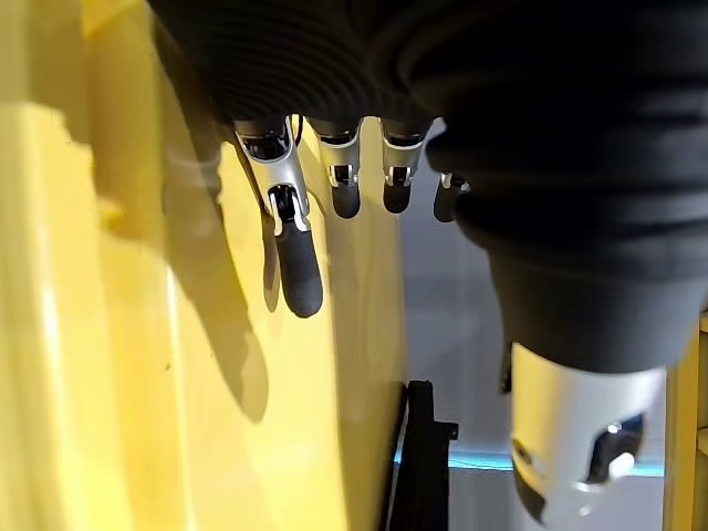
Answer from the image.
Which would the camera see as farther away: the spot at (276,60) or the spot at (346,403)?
the spot at (346,403)
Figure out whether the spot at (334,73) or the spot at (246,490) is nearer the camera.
the spot at (334,73)
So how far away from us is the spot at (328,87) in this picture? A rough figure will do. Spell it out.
eight centimetres
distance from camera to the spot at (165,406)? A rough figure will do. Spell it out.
nine centimetres
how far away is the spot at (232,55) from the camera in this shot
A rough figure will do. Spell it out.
eight centimetres
